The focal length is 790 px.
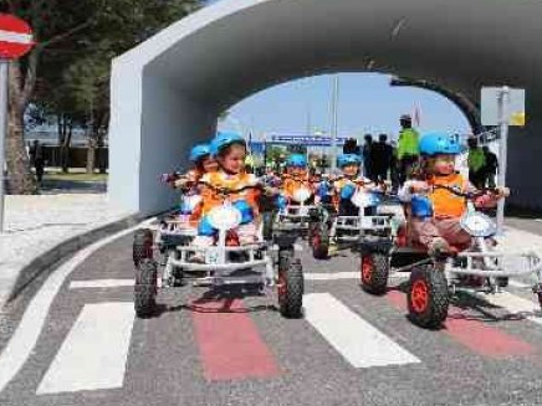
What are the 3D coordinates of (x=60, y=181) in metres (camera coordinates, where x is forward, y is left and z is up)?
(34.72, 8.87, 0.91)

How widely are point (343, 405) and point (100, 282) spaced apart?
4.40m

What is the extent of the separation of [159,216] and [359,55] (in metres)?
9.98

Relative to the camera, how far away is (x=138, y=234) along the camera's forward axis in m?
8.51

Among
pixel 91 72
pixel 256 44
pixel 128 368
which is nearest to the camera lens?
pixel 128 368

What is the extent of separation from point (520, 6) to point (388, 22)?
399cm

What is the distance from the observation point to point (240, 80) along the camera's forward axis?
2380 cm

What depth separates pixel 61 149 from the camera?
64.0m

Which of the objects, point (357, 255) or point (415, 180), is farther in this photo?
point (357, 255)

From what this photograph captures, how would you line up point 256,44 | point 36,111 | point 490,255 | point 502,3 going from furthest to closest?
point 36,111 > point 256,44 > point 502,3 > point 490,255

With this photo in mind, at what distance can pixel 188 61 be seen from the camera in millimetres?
16671

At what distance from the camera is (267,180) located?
8644 mm

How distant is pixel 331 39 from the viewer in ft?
66.3

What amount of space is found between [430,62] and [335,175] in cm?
1283

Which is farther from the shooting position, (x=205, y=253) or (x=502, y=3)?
(x=502, y=3)

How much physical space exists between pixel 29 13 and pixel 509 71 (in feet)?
41.2

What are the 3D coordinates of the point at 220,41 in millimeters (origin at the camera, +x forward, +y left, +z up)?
(16478, 1028, 3339)

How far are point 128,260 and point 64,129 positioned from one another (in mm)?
57532

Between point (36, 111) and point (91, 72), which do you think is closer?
point (91, 72)

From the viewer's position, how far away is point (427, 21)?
17.8 m

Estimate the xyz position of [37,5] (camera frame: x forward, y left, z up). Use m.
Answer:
(20.58, 5.83, 4.99)

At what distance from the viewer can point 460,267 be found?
5.78 meters

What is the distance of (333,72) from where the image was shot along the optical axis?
28.2m
